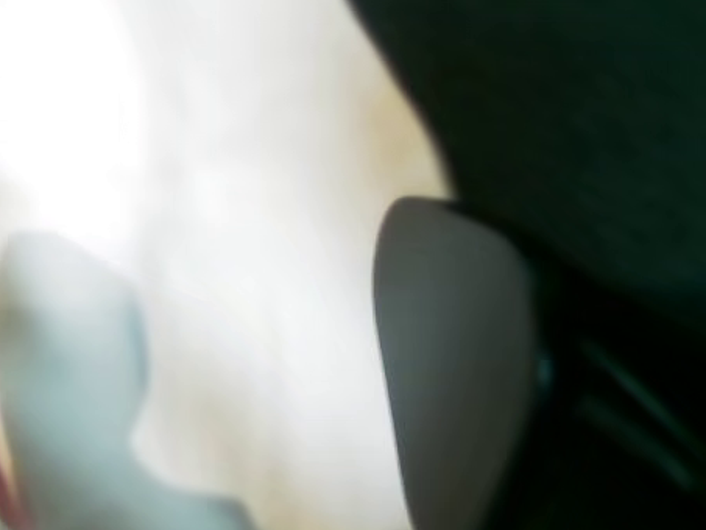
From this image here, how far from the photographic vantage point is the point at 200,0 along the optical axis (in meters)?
0.12

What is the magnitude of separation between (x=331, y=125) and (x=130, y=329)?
42mm

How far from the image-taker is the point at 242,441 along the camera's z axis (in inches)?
4.89

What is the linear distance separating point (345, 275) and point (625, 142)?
0.117 feet

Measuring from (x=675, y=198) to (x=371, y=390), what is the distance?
42 millimetres

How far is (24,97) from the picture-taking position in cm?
13.1

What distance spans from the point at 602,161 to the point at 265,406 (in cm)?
5.2

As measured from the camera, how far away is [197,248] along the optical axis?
0.12m

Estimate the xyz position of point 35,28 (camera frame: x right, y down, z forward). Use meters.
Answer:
(-0.050, -0.038, 0.130)

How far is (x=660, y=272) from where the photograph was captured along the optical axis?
0.11 meters

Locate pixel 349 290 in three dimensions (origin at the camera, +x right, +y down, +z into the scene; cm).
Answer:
(-0.1, 0.4, 12.0)

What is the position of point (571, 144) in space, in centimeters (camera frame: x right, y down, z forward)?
(2.4, -1.4, 11.3)

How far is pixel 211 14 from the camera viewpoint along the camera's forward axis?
0.398ft

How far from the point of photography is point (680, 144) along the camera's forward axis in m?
0.11

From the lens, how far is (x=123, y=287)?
0.419ft

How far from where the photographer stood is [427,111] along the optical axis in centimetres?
11.6
